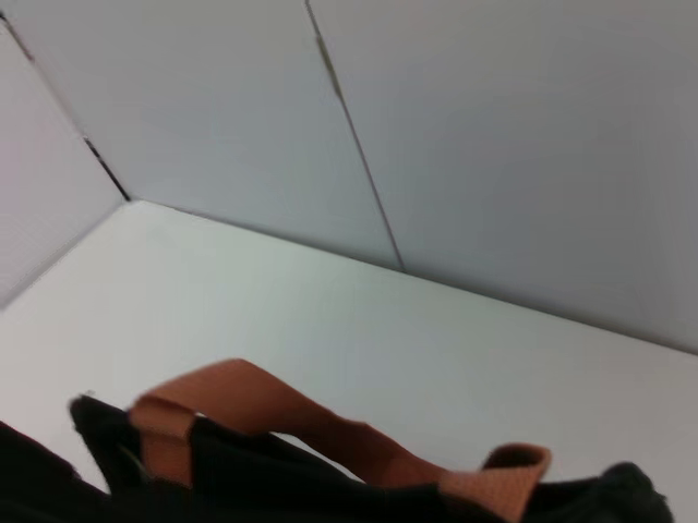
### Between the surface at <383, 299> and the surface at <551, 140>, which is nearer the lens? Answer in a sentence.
In this photo, of the surface at <551, 140> and the surface at <383, 299>, the one closer to the camera is the surface at <551, 140>.

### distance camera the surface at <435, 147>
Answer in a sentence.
The picture puts the surface at <435, 147> at a depth of 0.441 m.

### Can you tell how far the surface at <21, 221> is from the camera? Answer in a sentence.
The distance from the camera to the surface at <21, 221> comes out to 0.716 m.

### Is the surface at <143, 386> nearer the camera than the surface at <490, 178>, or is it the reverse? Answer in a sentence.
Comparing how far the surface at <143, 386> and the surface at <490, 178> are from the camera, the nearer is the surface at <490, 178>.

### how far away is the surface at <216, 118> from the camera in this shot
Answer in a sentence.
Looking through the camera, the surface at <216, 118> is about 0.563 m away.

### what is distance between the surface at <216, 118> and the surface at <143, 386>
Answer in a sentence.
The distance of the surface at <216, 118> from the surface at <143, 386> is about 0.236 m.

